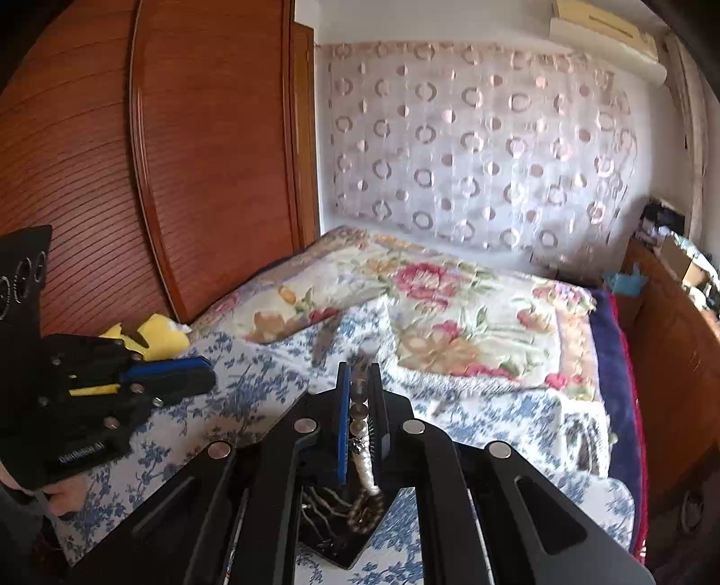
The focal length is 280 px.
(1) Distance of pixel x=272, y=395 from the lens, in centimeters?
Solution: The camera is 32.6 cm from pixel x=272, y=395.
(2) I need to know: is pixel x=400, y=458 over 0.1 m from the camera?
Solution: no
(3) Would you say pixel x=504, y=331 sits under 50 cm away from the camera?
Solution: no
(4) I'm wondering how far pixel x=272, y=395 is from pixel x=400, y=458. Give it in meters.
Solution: roughly 0.290 m
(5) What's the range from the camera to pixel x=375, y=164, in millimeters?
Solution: The camera is 1895 mm from pixel x=375, y=164.
